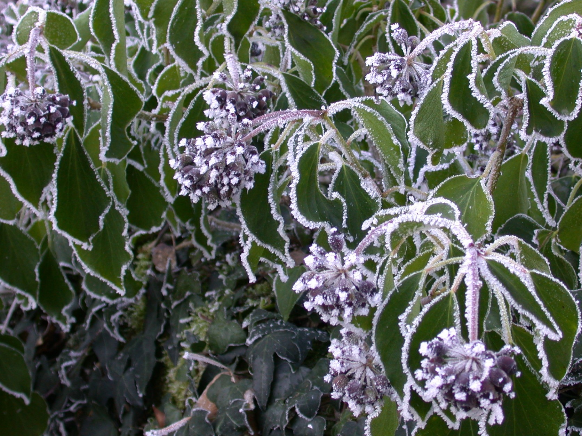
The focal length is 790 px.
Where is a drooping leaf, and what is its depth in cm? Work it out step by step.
Location: (77, 189)
Opposite edges: (72, 130), (81, 242)
Size in pixels = sqrt((81 - 72)**2 + (242 - 130)**2) = 112 px
Actual size ~ 6.6 cm
Distance = focal length * actual size / size in pixels = 790 * 6.6 / 112 = 46.6 cm
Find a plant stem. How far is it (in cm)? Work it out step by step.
Location: (501, 145)
Opposite edges: (487, 192), (516, 97)
Size in pixels = sqrt((516 - 487)**2 + (192 - 97)**2) = 99 px
Actual size ~ 5.4 cm
Distance = focal length * actual size / size in pixels = 790 * 5.4 / 99 = 43.1 cm
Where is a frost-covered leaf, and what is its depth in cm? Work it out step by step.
Location: (393, 329)
Opposite edges: (392, 385), (407, 277)
Size in pixels = sqrt((407 - 392)**2 + (385 - 277)**2) = 109 px
Actual size ~ 4.9 cm
Distance = focal length * actual size / size in pixels = 790 * 4.9 / 109 = 35.5 cm
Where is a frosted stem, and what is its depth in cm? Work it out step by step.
Location: (472, 292)
Opposite edges: (472, 243), (473, 341)
Size in pixels = sqrt((473 - 472)**2 + (341 - 243)**2) = 98 px
Actual size ~ 4.1 cm
Distance = focal length * actual size / size in pixels = 790 * 4.1 / 98 = 33.1 cm
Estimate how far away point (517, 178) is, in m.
0.47
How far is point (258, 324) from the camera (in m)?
0.59
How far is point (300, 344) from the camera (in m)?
0.56
